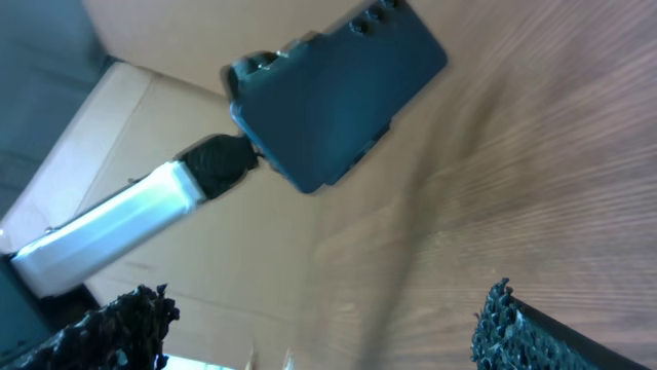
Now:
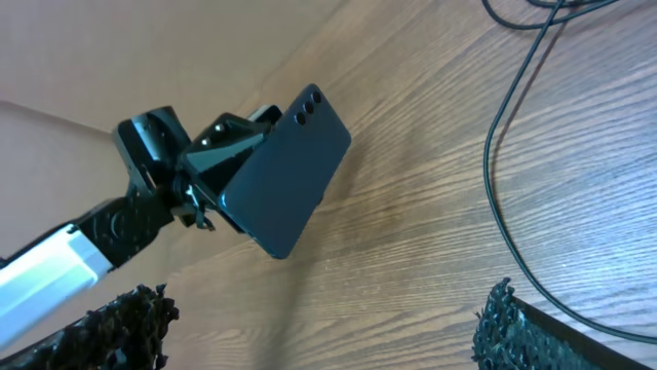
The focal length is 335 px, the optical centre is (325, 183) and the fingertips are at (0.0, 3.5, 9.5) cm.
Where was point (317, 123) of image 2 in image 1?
[390, 35]
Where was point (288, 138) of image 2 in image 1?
[340, 49]
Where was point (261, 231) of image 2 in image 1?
[281, 155]
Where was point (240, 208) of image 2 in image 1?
[254, 122]
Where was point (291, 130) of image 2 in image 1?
[345, 40]
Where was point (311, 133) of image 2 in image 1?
[378, 45]
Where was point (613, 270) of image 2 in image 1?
out of view
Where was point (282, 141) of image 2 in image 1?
[330, 52]
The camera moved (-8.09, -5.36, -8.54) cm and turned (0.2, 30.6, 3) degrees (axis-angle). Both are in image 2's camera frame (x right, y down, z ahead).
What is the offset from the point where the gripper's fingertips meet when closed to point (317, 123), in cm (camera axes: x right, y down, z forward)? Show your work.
In image 1: (390, 35)
Lens distortion: small
Corrected for the turn = (390, 35) rotated by (-0.2, -30.6, -3) degrees = (197, 31)
Parallax in x = 197 - 317 = -120 px
Pixels from centre = 197 - 325 = -128 px
Depth = (focal length * move right - pixels from centre * move ahead) / parallax = (335 * (-8.09) - (-128) * (-8.54)) / (-120) = (-2710.15 - 1093.12) / (-120) = -3803.27 / (-120) = 31.7 cm
Right of the camera = (x - centre x) * depth / focal length = (317 - 325) * 31.7 / 335 = -0.8 cm
Down from the camera = (y - centre y) * depth / focal length = (123 - 183) * 31.7 / 335 = -5.7 cm
From the fingertips = (right, down, depth) - fingertips = (-0.8, -5.7, 31.7) - (0.0, 3.5, 9.5) = (-0.8, -9.2, 22.2) cm
Between the fingers? no
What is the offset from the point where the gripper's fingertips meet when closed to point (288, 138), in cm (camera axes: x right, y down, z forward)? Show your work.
In image 1: (340, 49)
Lens distortion: small
Corrected for the turn = (340, 49) rotated by (-0.2, -30.6, -3) degrees = (138, 36)
Parallax in x = 138 - 288 = -150 px
Pixels from centre = 138 - 325 = -187 px
Depth = (focal length * move right - pixels from centre * move ahead) / parallax = (335 * (-8.09) - (-187) * (-8.54)) / (-150) = (-2710.15 - 1596.98) / (-150) = -4307.13 / (-150) = 28.7 cm
Right of the camera = (x - centre x) * depth / focal length = (288 - 325) * 28.7 / 335 = -3.2 cm
Down from the camera = (y - centre y) * depth / focal length = (138 - 183) * 28.7 / 335 = -3.9 cm
From the fingertips = (right, down, depth) - fingertips = (-3.2, -3.9, 28.7) - (0.0, 3.5, 9.5) = (-3.2, -7.4, 19.2) cm
Between the fingers? no
